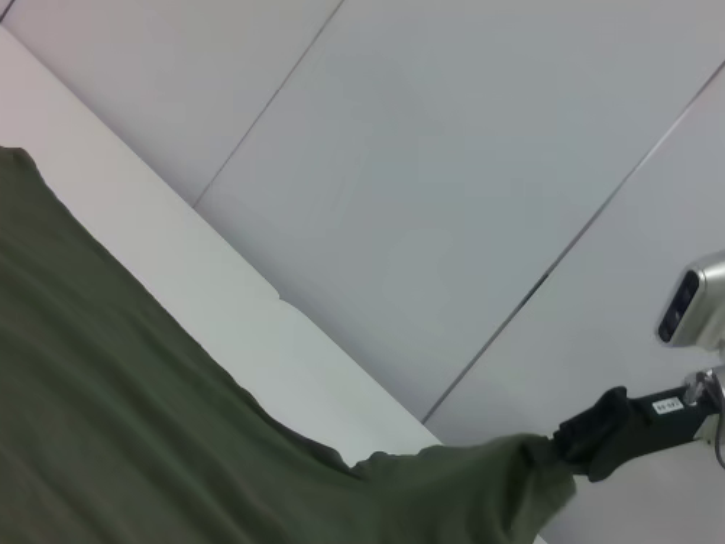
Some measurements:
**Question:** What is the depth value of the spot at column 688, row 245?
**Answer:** Approximately 843 mm.

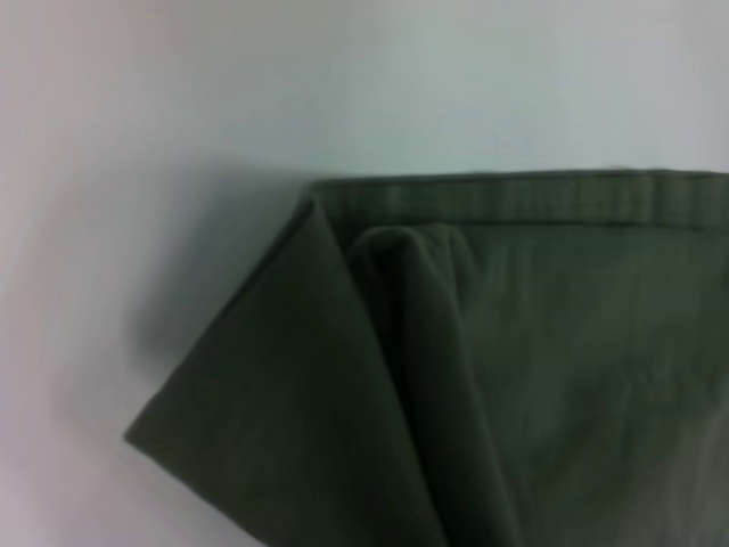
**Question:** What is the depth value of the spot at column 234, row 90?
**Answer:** Approximately 199 mm.

